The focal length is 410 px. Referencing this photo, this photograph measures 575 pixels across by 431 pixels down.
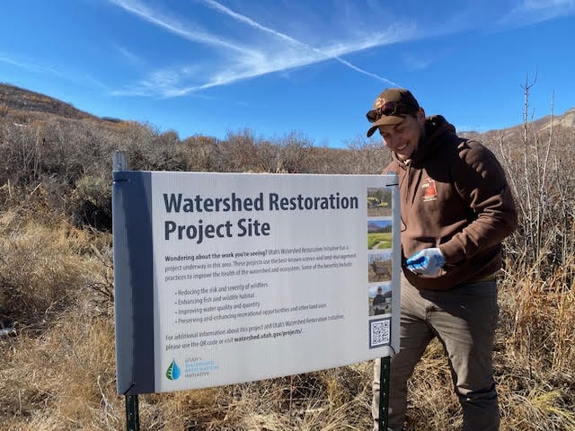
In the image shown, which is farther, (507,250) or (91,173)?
(91,173)

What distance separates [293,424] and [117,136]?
12535 millimetres

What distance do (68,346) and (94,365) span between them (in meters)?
0.36

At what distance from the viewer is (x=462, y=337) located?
207 cm

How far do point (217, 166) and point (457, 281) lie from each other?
411 inches

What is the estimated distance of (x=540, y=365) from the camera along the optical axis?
2945 mm

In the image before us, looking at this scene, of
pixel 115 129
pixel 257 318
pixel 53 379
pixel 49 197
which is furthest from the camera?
pixel 115 129

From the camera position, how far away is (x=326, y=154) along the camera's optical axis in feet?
40.5

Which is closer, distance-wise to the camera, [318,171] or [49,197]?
[49,197]

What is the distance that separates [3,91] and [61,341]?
50.7m

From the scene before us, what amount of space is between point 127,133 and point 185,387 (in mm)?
14317

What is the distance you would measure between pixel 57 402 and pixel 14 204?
5.62m

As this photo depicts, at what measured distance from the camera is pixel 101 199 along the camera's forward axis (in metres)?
7.85

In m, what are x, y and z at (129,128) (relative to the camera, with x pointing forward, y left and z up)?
(15.13, 5.76, 3.16)

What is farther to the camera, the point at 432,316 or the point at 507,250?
the point at 507,250

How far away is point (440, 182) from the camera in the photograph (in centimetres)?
202

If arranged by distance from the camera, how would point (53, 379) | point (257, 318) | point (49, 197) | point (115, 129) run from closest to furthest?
1. point (257, 318)
2. point (53, 379)
3. point (49, 197)
4. point (115, 129)

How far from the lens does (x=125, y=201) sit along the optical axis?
1.50m

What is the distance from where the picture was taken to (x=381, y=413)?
2.06m

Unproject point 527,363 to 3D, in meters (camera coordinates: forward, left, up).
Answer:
(2.93, -1.70, -1.04)

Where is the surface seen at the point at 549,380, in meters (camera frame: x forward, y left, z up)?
(2.89, -1.83, -1.15)

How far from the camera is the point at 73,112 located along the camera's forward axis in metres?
44.0

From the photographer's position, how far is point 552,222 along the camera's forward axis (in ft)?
13.5
